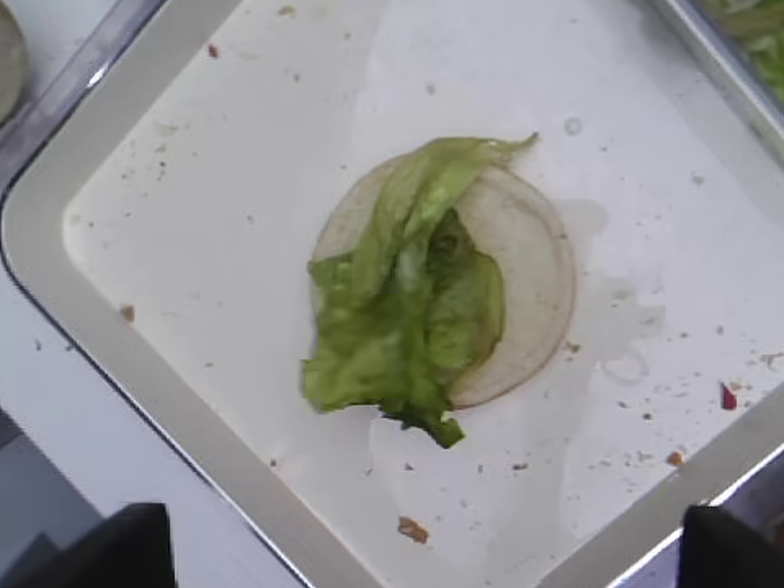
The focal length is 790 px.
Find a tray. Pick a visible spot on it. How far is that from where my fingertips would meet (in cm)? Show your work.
Where the fingertips would meet: pixel (426, 568), depth ≈ 11.9 cm
Tray: pixel (178, 201), depth ≈ 30.6 cm
Forward = object depth - fingertip depth = 30.6 - 11.9 = 18.7 cm
Right of the fingertips ≈ -9.5 cm
Down from the fingertips ≈ -8.9 cm
Straight-line distance = √(forward² + right² + down²) = √(18.7² + (-9.5)² + (-8.9)²) = 22.8 cm
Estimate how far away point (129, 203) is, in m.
0.31
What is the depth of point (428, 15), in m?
0.28
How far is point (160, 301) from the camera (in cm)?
31.3
